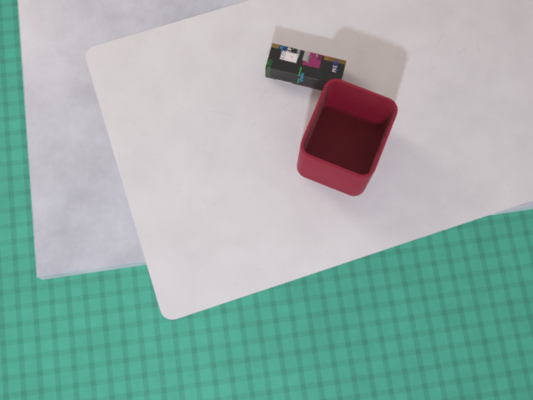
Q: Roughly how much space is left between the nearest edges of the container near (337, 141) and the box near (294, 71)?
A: 0.017 m
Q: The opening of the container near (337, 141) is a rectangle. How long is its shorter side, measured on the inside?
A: 0.092 m
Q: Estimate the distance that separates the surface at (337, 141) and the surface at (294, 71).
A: 0.113 m
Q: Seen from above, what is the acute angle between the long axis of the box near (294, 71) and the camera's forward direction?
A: 78 deg
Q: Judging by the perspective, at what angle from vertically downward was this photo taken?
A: 15 deg
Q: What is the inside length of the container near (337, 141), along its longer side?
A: 0.106 m
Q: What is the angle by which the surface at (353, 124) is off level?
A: 0 deg
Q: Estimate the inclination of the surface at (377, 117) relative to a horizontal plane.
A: 90 deg
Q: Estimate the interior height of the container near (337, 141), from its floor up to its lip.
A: 0.086 m
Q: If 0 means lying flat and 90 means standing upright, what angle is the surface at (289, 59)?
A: 0 deg
